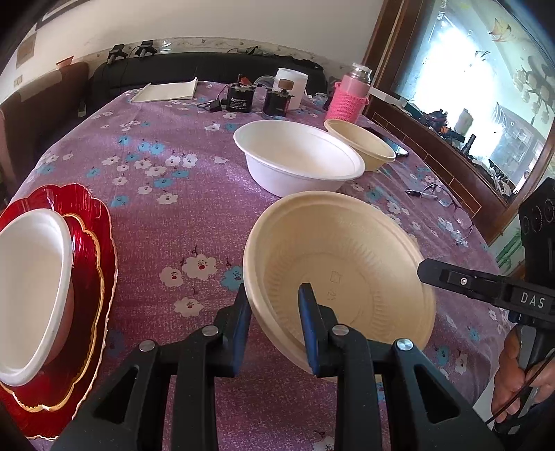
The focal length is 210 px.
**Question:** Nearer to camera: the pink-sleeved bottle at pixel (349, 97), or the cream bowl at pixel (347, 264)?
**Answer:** the cream bowl

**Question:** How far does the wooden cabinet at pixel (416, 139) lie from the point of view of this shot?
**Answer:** approx. 91 centimetres

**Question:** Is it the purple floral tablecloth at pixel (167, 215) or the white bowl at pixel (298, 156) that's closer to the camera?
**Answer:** the purple floral tablecloth

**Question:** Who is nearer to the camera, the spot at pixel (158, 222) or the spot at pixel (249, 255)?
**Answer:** the spot at pixel (249, 255)

